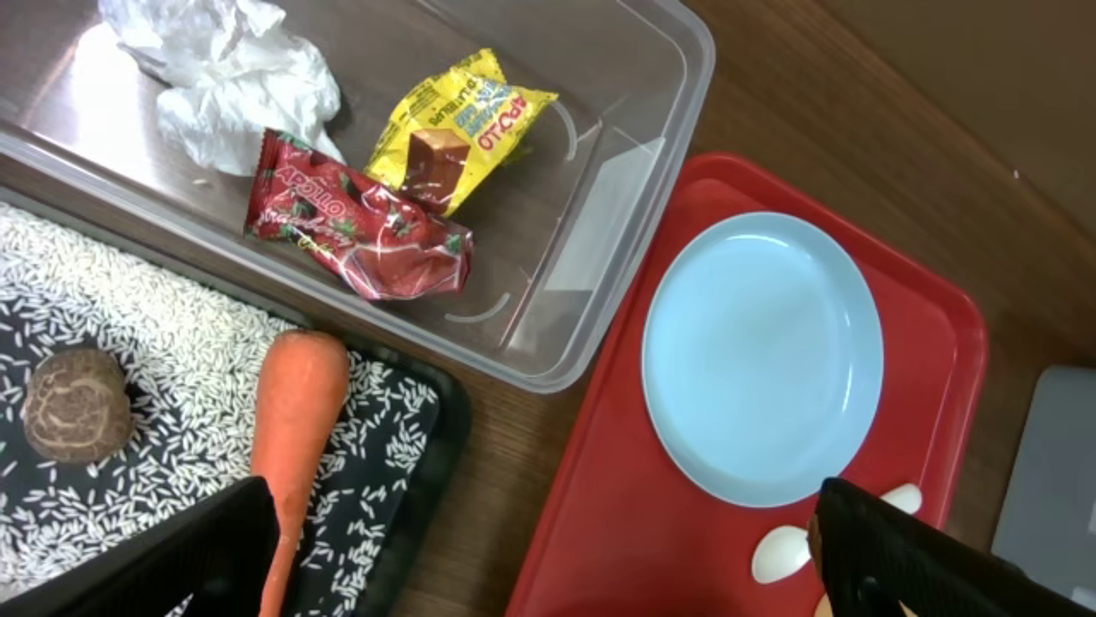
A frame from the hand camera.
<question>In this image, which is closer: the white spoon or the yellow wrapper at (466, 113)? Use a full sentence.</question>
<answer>Out of the white spoon and the yellow wrapper at (466, 113), closest to the camera is the yellow wrapper.</answer>
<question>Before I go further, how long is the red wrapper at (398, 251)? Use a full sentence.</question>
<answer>Lengthwise, the red wrapper at (398, 251) comes in at around 10.6 cm.</answer>
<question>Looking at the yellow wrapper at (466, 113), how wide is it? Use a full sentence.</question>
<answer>A grasp on the yellow wrapper at (466, 113) requires a jaw opening of about 5.4 cm.</answer>
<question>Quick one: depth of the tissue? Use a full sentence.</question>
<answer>Relative to the camera, the tissue sits at a depth of 24.7 cm.</answer>
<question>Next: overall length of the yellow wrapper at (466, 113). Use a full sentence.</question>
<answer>In the real world, the longest dimension of the yellow wrapper at (466, 113) is about 8.2 cm.</answer>
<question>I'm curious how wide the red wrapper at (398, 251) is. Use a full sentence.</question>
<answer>The true width of the red wrapper at (398, 251) is 4.8 cm.</answer>
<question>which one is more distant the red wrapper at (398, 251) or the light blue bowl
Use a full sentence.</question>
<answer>Of the red wrapper at (398, 251) and the light blue bowl, the more remote from the camera is the light blue bowl.</answer>
